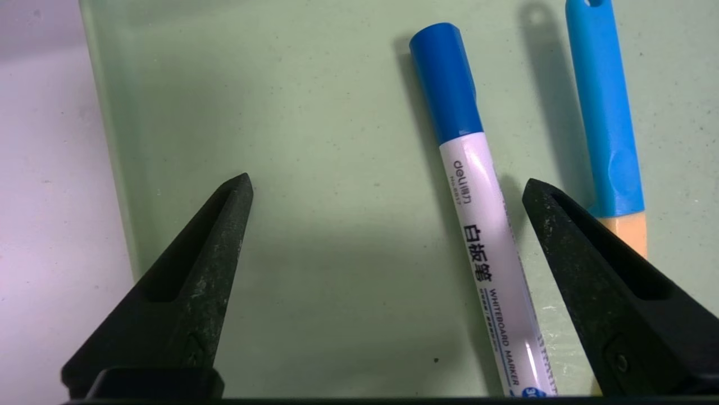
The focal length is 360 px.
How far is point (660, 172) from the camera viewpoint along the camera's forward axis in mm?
135

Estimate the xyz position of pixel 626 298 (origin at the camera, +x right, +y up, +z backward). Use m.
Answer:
(0.055, -0.020, -0.073)

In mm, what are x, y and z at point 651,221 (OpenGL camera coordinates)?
(110, -8, -134)

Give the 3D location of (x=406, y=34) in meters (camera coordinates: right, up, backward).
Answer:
(0.019, 0.062, -0.134)

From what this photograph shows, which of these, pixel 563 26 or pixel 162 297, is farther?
pixel 563 26

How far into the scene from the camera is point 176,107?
13.0cm

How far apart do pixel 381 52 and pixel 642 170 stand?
0.11m

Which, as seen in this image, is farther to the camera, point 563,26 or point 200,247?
point 563,26

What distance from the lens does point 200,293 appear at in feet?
0.26

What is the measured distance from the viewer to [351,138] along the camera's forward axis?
0.13 meters

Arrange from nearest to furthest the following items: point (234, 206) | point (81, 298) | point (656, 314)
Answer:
point (656, 314)
point (234, 206)
point (81, 298)

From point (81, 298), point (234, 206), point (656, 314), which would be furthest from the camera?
point (81, 298)

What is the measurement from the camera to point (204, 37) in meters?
0.13

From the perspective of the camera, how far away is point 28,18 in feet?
0.42

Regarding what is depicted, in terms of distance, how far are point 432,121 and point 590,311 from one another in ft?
0.26

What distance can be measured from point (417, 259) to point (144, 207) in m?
0.10

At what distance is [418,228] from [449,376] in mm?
55

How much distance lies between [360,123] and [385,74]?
0.067ft

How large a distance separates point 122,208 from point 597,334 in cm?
14.5

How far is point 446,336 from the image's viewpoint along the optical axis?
130 millimetres

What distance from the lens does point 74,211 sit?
0.412 ft

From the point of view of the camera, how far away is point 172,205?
0.13 metres
